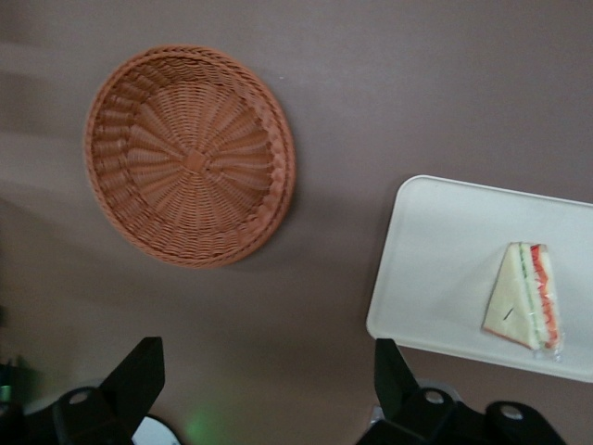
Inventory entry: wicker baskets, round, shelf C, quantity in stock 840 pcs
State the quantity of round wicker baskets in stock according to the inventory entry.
The inventory entry lists 840 pcs in stock.
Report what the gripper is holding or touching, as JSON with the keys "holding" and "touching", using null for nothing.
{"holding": null, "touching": null}
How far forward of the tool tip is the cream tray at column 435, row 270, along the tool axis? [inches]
~14.1 in
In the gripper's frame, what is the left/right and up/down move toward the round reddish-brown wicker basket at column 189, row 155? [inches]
5.6 in to the left, 3.8 in up
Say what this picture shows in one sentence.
The picture shows an empty woven basket and a tray with a wrapped sandwich on it, viewed from above a robot gripper.
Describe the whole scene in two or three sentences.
A round, reddish-brown wicker basket and a white tray sit on a plain greyish-brown surface, seen from above. A wrapped triangular sandwich lies on the tray, and the basket is empty. Two black gripper fingers reach in from the bottom edge of the photo.
